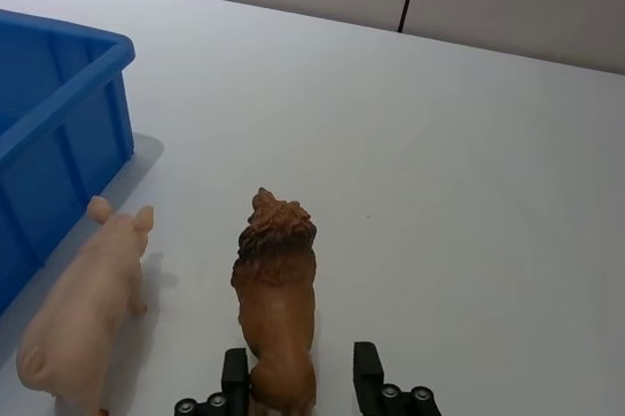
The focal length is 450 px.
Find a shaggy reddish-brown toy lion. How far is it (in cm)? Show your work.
Position in the image: (274, 280)
Edge pixels: (239, 322), (313, 322)
Apparent size = 313 - 239 = 74 px
True size ≈ 2.8 cm
Distance = focal length * true size / apparent size = 450 * 2.8 / 74 = 17.0 cm
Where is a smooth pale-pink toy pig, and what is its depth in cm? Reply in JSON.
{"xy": [85, 316], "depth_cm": 15.5}
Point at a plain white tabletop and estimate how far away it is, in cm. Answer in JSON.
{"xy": [473, 199], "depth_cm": 28.9}
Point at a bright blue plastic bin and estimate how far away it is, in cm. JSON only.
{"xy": [26, 154], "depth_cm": 18.9}
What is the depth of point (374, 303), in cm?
22.8
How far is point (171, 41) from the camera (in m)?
0.406
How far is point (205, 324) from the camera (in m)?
0.212
